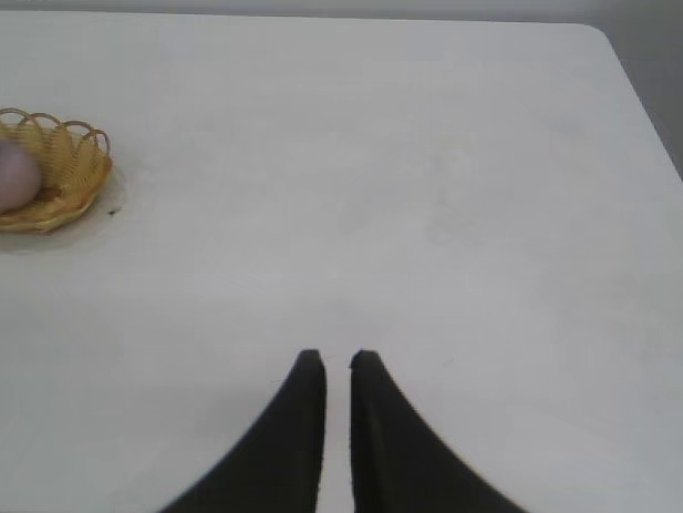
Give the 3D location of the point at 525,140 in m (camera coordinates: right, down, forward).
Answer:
(0.162, -0.103, 0.502)

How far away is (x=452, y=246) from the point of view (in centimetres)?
42.6

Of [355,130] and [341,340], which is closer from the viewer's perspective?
[341,340]

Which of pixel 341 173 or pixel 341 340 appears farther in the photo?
pixel 341 173

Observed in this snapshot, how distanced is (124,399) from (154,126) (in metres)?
0.265

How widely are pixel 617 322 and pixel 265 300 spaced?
23.8cm

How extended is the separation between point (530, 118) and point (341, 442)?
347mm

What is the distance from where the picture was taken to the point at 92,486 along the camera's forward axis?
318 millimetres

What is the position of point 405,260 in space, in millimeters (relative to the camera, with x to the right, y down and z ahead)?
(47, 3, 417)

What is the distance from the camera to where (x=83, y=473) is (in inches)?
12.68

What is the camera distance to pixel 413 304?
39.4 cm

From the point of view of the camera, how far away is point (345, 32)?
0.616m

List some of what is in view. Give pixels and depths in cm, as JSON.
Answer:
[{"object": "peach", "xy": [4, 178], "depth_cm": 39.8}, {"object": "basket", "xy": [76, 168], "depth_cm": 43.8}]

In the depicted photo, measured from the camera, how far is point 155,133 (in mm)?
508

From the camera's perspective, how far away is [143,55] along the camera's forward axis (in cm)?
58.6

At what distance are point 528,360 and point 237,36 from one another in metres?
0.454

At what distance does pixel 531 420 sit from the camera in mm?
342

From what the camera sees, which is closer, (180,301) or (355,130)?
(180,301)
